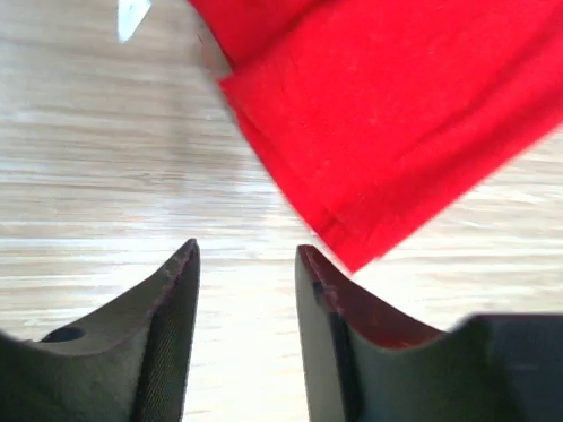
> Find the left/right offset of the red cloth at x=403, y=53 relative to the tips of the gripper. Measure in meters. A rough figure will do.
0.06 meters right.
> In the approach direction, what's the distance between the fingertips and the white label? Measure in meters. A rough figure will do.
Approx. 0.05 meters.
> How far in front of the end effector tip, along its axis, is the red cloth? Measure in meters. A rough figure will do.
Approx. 0.07 meters.
